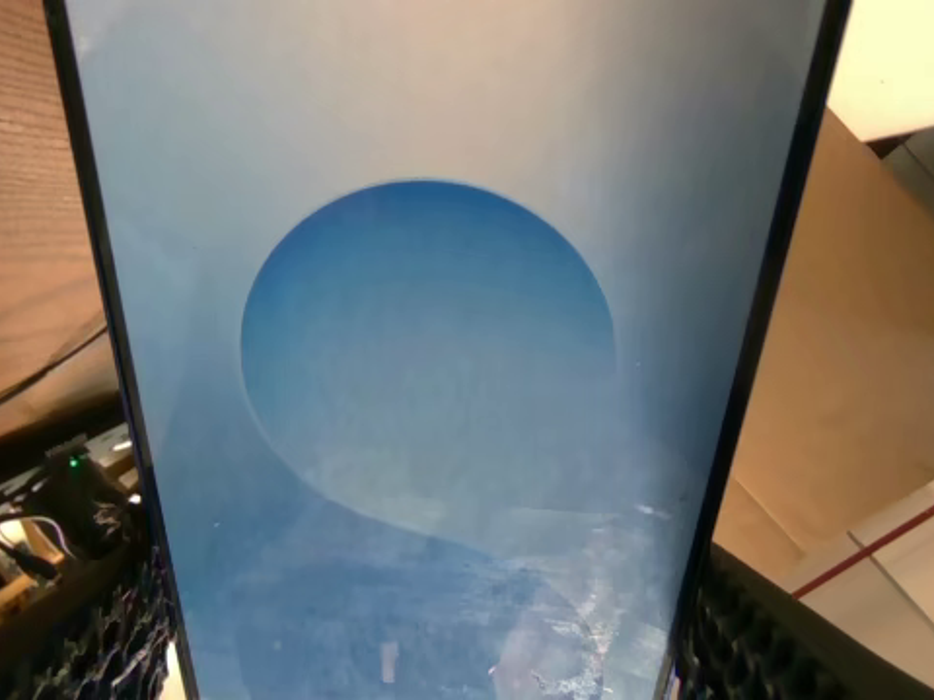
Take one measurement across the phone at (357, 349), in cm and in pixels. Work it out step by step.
Real span ≈ 7.6 cm
Endpoints: (117, 349), (757, 349)
Span in pixels = 757 - 117 = 640 px
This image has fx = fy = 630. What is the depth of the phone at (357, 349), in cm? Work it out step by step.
Depth = focal length * real span / span in pixels = 630 * 7.6 / 640 = 7.5 cm
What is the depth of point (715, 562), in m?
0.08
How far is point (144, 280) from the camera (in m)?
0.07
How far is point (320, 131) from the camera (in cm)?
6.6
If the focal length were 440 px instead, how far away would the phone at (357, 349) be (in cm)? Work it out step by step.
Depth = focal length * real span / span in pixels = 440 * 7.6 / 640 = 5.2 cm
